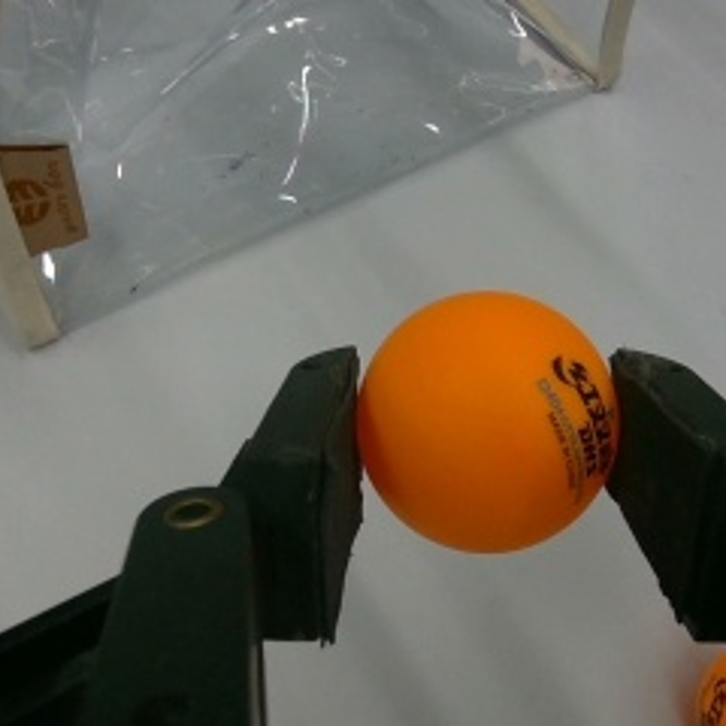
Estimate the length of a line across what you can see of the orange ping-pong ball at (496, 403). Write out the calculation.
Physical span ≈ 3.2 cm
Edge pixels: (496, 291), (496, 552)
Span in pixels = 552 − 291 = 261 px
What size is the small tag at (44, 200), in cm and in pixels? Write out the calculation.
Physical span ≈ 2.9 cm
Edge pixels: (29, 146), (58, 245)
Span in pixels = √((58 − 29)² + (245 − 146)²) = 103 px
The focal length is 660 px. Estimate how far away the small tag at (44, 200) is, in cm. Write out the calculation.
Depth = focal length × physical span ÷ span in pixels = 660 × 2.9 ÷ 103 = 18.6 cm
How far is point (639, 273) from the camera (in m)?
0.239
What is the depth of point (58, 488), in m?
0.179
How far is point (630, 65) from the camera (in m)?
0.296
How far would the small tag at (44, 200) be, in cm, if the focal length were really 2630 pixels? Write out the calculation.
Depth = focal length × physical span ÷ span in pixels = 2630 × 2.9 ÷ 103 = 74.0 cm
